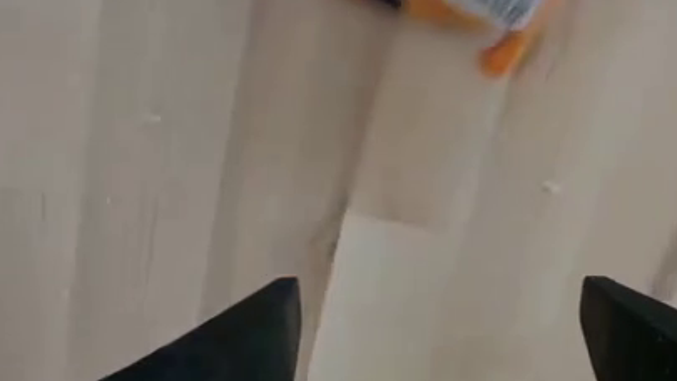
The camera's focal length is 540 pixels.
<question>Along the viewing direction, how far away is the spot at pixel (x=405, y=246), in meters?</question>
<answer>Approximately 0.210 m.</answer>
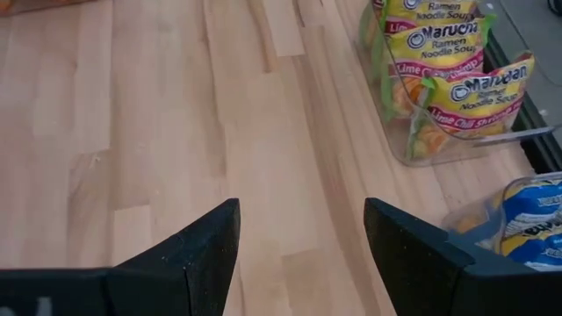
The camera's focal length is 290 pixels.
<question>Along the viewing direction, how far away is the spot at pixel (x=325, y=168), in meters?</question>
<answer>Approximately 0.354 m.</answer>
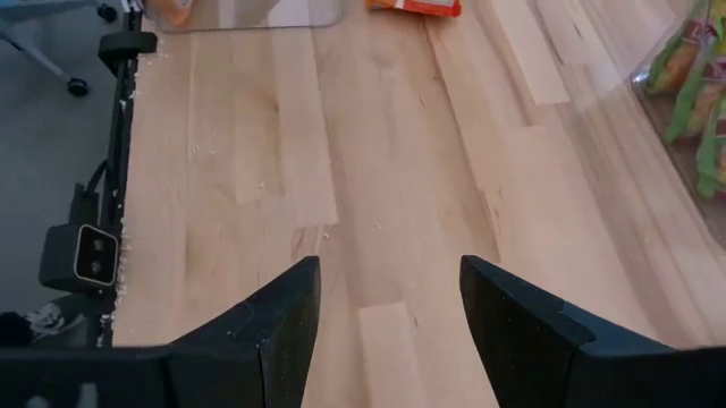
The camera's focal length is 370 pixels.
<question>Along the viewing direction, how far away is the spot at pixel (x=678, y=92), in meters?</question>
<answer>Approximately 0.377 m.</answer>
